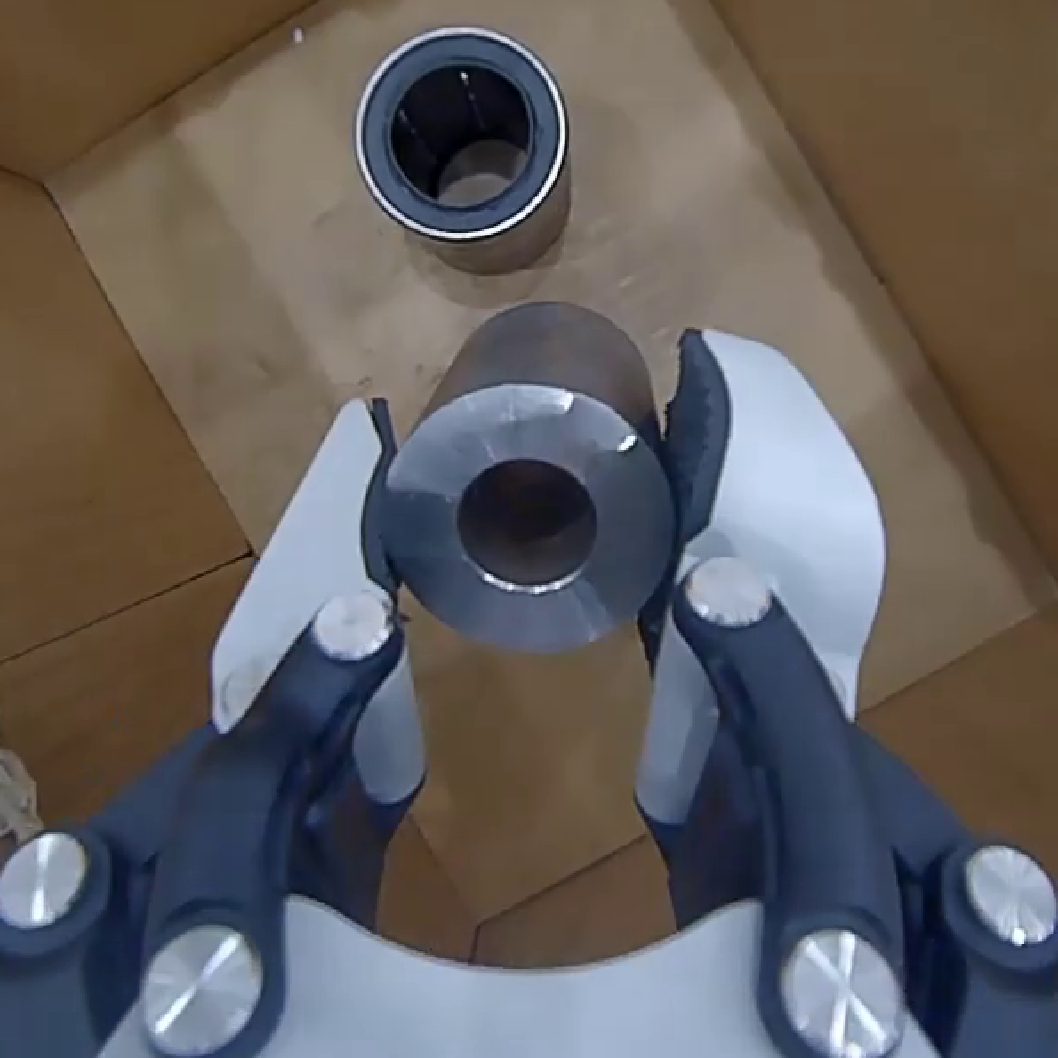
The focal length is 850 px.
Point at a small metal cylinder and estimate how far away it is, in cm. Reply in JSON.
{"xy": [457, 132], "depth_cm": 24.7}
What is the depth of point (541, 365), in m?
0.101
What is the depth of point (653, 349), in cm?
26.6
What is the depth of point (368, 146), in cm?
20.2
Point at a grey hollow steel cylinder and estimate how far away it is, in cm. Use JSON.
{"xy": [529, 504], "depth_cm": 10.1}
